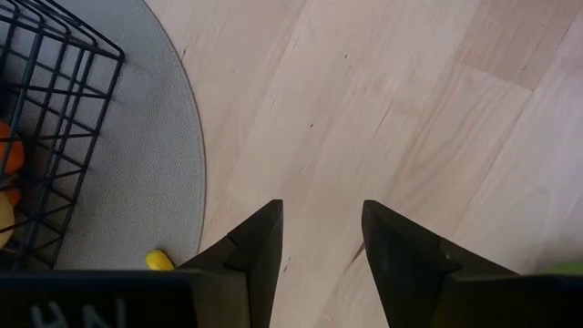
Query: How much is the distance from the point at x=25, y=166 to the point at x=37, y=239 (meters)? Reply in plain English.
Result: Approximately 0.059 m.
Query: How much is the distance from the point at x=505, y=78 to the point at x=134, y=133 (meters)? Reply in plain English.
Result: Approximately 0.240 m.
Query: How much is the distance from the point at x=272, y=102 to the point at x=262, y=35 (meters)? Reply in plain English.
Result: Approximately 0.045 m.
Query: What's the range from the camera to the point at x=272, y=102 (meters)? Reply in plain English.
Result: Looks like 0.193 m.
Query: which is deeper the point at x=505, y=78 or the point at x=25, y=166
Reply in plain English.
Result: The point at x=25, y=166 is the farther one.
